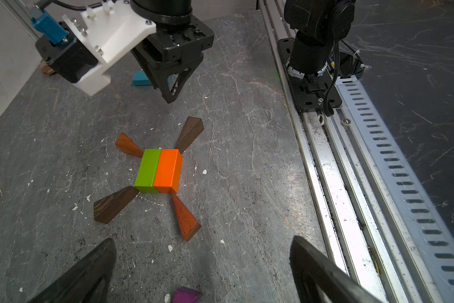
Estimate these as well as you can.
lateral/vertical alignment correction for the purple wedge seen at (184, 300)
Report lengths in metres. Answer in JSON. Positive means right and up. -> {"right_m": -0.020, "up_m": -0.129}
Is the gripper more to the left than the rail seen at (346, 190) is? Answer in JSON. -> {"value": true}
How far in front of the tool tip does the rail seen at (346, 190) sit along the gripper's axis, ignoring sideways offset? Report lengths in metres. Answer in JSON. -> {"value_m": 0.132}
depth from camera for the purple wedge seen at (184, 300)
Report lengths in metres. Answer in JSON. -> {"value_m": 0.185}
